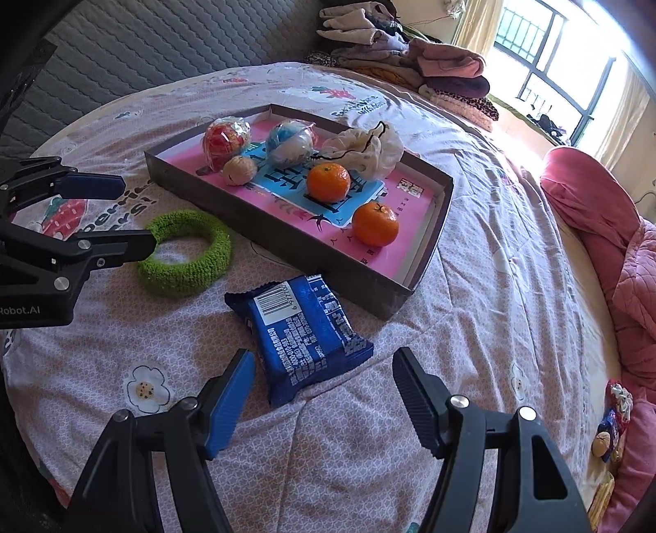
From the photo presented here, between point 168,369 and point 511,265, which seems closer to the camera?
point 168,369

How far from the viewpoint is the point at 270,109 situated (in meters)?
0.32

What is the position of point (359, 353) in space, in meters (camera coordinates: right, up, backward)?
(0.020, -0.038, -0.140)

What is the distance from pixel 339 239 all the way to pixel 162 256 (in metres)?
0.14

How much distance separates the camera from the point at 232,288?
15.8 cm

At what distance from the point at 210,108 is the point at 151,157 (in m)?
0.24

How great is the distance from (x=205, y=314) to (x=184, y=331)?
1.8 centimetres

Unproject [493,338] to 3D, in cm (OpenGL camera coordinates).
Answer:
(14.0, -4.3, -17.3)

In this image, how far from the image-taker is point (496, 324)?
0.599ft

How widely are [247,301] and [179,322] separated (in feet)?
0.16

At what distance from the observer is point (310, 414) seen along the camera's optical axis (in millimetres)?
125

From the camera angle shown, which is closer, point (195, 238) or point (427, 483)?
point (427, 483)

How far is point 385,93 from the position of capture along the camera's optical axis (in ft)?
1.89

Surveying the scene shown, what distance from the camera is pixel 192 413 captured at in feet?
0.22

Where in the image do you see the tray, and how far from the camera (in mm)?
(286,242), 169 mm

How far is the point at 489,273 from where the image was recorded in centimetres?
22.6

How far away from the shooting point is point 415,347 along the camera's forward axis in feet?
0.53

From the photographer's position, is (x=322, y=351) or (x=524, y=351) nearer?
(x=322, y=351)

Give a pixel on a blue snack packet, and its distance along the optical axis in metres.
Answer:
(301, 335), 0.129 metres
